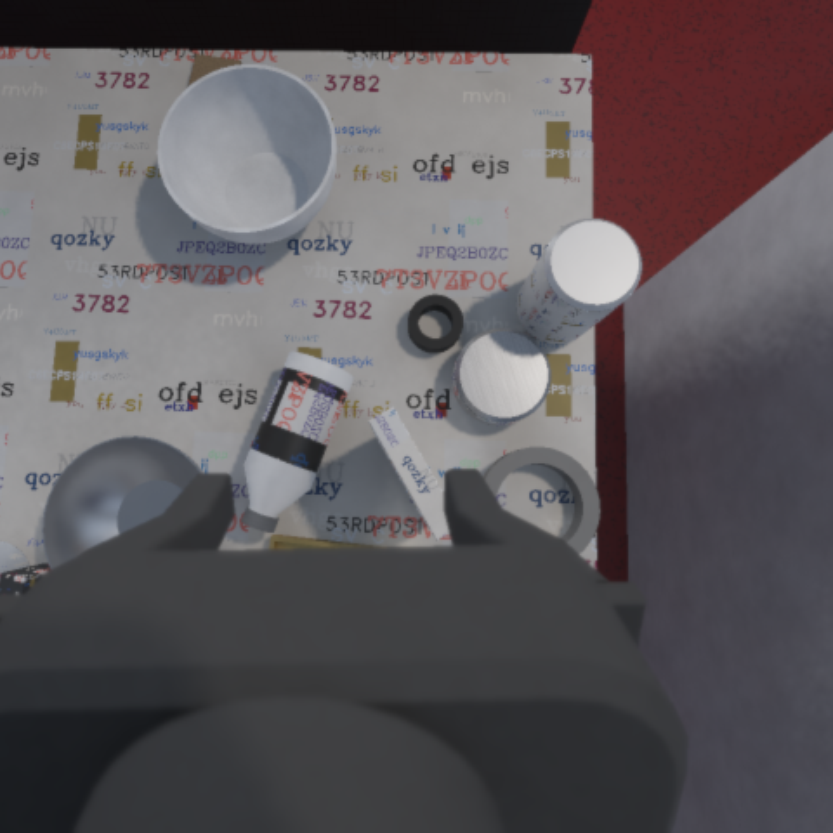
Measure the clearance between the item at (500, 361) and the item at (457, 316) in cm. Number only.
1.0

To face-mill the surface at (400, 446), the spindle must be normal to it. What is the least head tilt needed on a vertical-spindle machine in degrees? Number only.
0

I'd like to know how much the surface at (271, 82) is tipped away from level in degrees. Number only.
84

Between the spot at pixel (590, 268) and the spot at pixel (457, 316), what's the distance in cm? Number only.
12.9

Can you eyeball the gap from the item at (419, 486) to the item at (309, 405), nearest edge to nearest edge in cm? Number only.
3.5

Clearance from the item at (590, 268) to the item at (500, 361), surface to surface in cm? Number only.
1.2

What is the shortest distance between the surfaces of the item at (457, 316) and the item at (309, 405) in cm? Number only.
6.7

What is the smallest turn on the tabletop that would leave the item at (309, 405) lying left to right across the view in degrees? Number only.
69

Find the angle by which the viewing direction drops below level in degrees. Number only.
83

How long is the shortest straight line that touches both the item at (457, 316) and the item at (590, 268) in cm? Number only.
5.3

